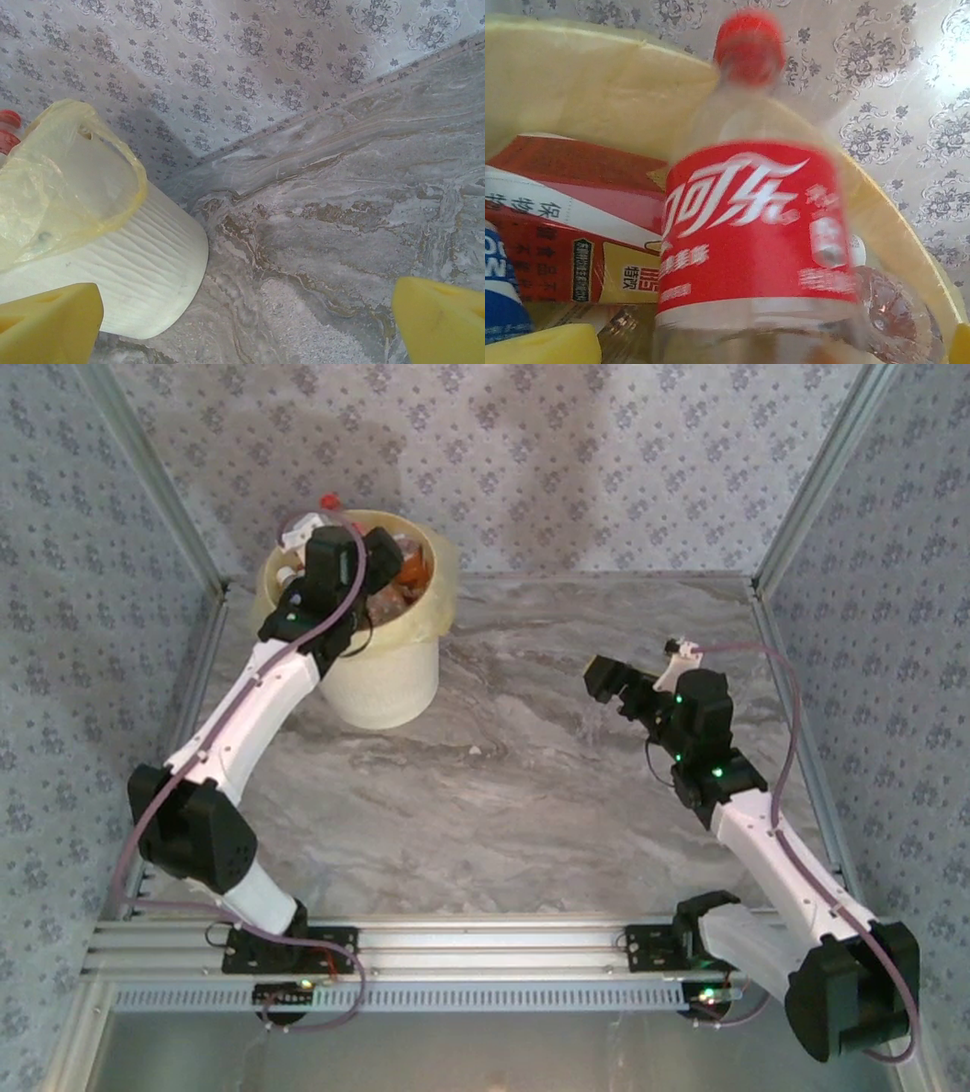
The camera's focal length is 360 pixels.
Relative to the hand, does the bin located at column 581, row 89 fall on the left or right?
Left.
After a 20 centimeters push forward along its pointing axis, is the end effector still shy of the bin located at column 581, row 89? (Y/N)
N.
